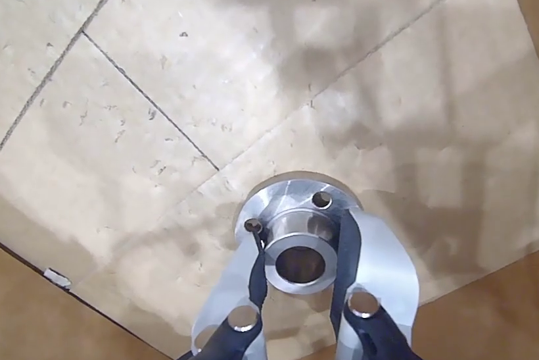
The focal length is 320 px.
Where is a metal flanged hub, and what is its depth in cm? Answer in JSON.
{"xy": [296, 212], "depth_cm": 12.2}
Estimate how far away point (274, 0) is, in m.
0.092
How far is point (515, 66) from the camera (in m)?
0.101
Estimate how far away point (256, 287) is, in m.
0.102
